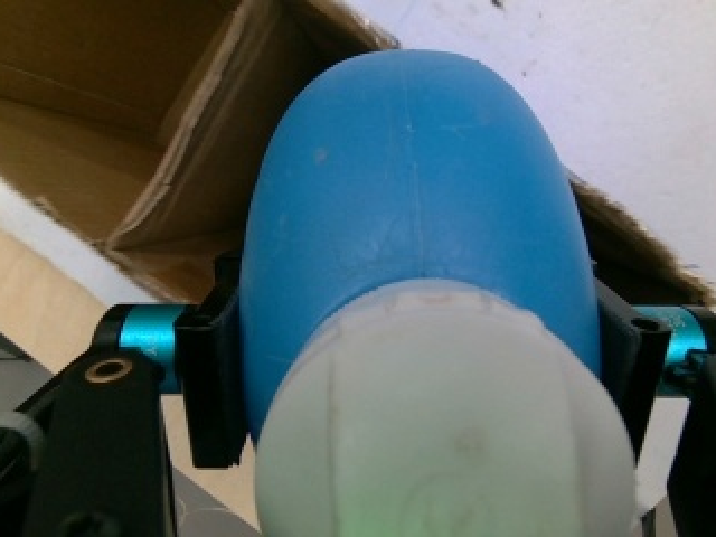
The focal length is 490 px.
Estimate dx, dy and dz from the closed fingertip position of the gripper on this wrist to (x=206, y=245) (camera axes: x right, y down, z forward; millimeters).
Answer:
(-70, -17, 81)

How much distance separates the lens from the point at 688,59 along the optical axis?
0.26m

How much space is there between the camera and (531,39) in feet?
0.90

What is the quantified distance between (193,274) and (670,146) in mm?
262

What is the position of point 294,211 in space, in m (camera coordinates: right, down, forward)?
(-0.011, -0.010, 0.085)

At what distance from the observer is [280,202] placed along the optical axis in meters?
0.09

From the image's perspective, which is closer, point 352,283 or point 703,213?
point 352,283

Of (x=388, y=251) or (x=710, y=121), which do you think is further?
(x=710, y=121)

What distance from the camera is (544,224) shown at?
0.08 meters

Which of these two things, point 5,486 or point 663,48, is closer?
point 5,486

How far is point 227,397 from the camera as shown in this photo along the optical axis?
3.35 inches

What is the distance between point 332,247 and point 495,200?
29 millimetres

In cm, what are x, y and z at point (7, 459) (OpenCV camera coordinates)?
(-4.7, 2.6, 6.5)

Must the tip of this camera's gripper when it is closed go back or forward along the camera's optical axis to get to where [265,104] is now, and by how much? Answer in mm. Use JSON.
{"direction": "forward", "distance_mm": 57}

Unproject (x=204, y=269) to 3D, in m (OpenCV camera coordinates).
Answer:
(-0.056, 0.000, 0.179)

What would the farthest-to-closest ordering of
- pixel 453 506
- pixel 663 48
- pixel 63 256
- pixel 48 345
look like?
pixel 48 345
pixel 63 256
pixel 663 48
pixel 453 506

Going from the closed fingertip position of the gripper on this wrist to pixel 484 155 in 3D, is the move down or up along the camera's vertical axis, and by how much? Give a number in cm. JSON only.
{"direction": "up", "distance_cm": 2.7}

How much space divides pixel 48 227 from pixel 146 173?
15.7 cm

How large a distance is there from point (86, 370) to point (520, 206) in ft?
0.24

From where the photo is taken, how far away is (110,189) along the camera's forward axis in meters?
0.19

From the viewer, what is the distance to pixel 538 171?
8.8 centimetres

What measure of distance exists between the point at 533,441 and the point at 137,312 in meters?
0.07

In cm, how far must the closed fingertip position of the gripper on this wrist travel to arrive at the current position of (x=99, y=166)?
15.9

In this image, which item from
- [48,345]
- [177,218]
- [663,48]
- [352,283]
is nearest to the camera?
[352,283]

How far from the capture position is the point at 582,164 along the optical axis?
278 mm

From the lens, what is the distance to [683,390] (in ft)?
0.28

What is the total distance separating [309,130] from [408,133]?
0.02 m
